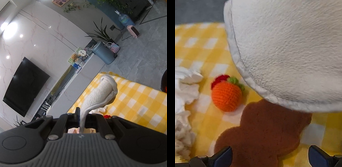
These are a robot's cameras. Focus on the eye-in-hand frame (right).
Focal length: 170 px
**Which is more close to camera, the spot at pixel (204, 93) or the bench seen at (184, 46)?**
The spot at pixel (204, 93), by the look of it.

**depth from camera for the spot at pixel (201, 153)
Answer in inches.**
The spot at pixel (201, 153) sits about 7.2 in away.

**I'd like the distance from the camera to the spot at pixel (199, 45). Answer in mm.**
Its depth is about 293 mm.

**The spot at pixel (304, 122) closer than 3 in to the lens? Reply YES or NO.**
NO.

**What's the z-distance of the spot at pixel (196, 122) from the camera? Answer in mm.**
The camera is 206 mm from the spot at pixel (196, 122).

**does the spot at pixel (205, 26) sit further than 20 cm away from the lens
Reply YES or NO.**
YES.

